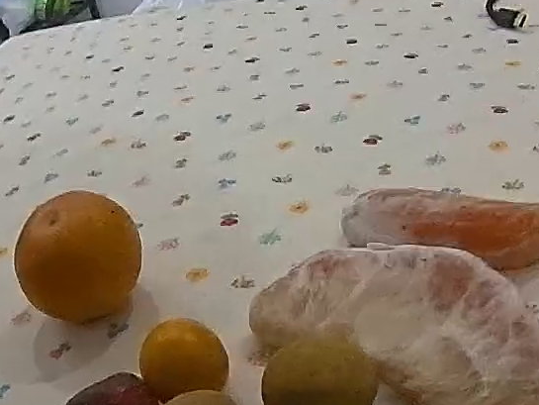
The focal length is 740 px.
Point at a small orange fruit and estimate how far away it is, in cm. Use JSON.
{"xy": [76, 253], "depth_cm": 22.0}
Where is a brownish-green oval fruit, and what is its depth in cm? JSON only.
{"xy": [317, 383], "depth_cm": 17.1}
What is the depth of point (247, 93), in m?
0.359
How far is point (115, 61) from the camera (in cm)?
45.2
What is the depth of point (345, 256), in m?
0.207
